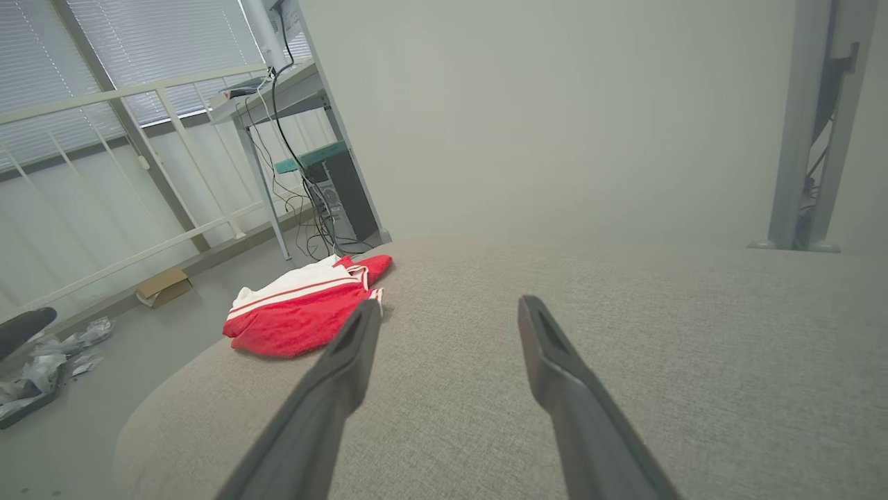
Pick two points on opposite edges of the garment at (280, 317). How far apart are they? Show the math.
Physical size ≈ 16.5 cm
Endpoints: (229, 336), (369, 286)
Apparent size = √((369 - 229)² + (336 - 286)²) = 149 px
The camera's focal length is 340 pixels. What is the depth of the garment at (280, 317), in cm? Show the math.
Distance = focal length · physical size / apparent size = 340 · 16.5 / 149 = 37.7 cm
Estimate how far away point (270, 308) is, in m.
0.369
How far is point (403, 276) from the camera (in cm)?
45.8
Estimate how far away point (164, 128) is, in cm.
173.1
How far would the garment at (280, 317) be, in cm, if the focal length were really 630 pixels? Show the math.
Distance = focal length · physical size / apparent size = 630 · 16.5 / 149 = 69.8 cm
